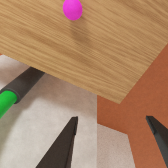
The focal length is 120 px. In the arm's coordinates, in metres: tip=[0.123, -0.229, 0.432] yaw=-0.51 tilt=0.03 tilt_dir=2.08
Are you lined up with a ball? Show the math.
Ball: at (72, 9)
Spot straight below the gripper: (101, 45)
Offset right in the picture ≈ -0.083 m
Offset up in the picture ≈ 0.107 m
Picture right, in the arm's axes = (cos(yaw), sin(yaw)) = (cos(-0.51), sin(-0.51)) = (0.873, -0.488)
Picture up, in the arm's axes = (-sin(yaw), cos(yaw)) = (0.488, 0.873)
Move = offset right × picture right + offset up × picture up = -0.083 × (0.873, -0.488) + 0.107 × (0.488, 0.873) = (-0.020, 0.134) m
Target = tip + move = (0.123, -0.229) + (-0.020, 0.134) = (0.103, -0.095) m
Distance to move = √((-0.020)² + 0.134²) = 0.135 m
Lined up (within 0.02 m)? 0.135 ≥ 0.02, so no
